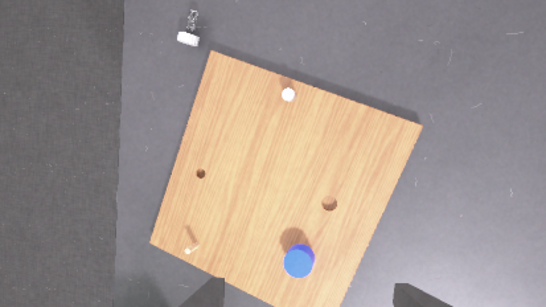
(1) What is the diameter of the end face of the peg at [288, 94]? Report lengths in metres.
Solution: 0.01
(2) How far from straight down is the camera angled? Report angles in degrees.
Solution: 14
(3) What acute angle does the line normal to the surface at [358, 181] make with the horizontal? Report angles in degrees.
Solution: 90
